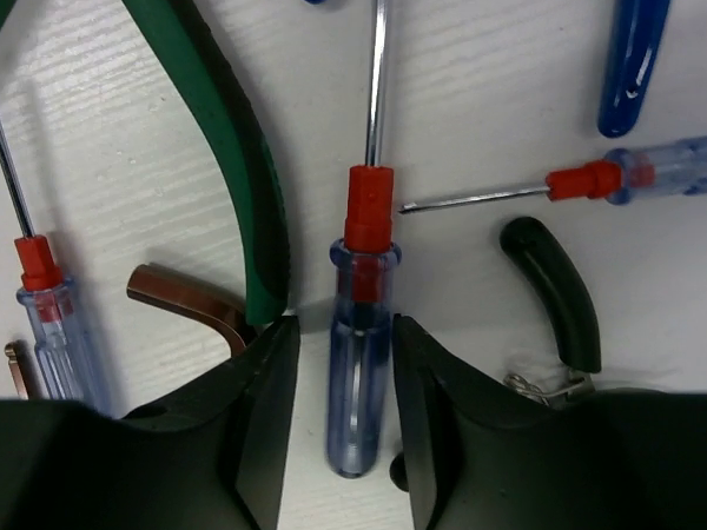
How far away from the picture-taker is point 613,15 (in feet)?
0.388

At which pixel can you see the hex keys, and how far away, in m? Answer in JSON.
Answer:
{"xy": [189, 302], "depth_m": 0.139}

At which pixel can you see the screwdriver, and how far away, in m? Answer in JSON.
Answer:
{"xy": [362, 382], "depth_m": 0.143}

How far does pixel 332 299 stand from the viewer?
147 mm

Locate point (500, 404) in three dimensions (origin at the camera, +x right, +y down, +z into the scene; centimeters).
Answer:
(2.4, 2.3, 7.6)

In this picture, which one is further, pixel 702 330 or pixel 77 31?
pixel 702 330

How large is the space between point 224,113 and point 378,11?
0.048 meters

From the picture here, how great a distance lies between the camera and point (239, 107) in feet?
0.387

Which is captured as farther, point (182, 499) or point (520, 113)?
point (520, 113)

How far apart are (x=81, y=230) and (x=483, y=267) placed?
0.123 m

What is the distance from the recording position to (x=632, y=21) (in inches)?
4.44

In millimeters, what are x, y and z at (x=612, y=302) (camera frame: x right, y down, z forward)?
(81, 12, 146)

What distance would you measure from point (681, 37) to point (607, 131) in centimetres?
2.9

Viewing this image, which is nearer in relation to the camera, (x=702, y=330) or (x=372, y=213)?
(x=372, y=213)

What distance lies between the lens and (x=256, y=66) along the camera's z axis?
0.123m

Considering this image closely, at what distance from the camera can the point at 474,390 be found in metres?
0.084

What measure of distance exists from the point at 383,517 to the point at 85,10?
194 mm

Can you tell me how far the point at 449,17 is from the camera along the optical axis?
11.9 cm

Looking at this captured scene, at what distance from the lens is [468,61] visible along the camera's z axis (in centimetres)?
12.2
